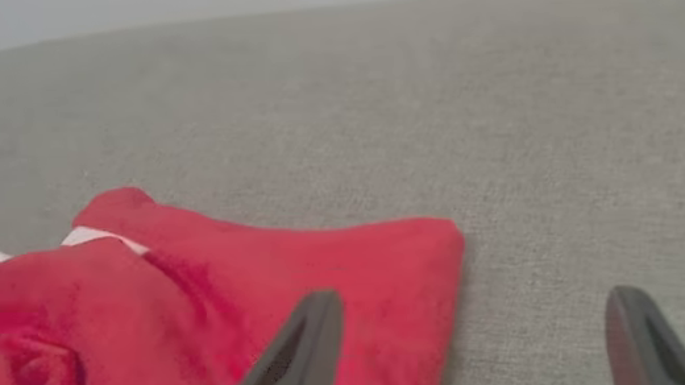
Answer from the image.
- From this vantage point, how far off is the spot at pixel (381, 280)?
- 215 millimeters
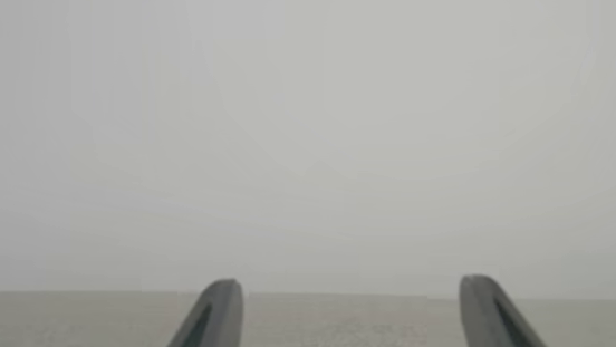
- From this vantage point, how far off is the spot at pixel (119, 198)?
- 503 millimeters
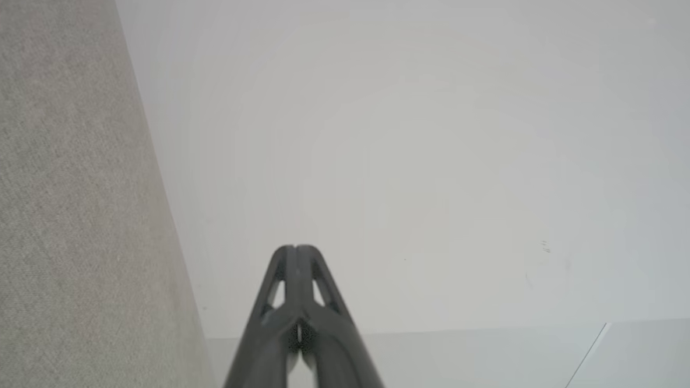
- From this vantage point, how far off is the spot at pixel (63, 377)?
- 193 millimeters
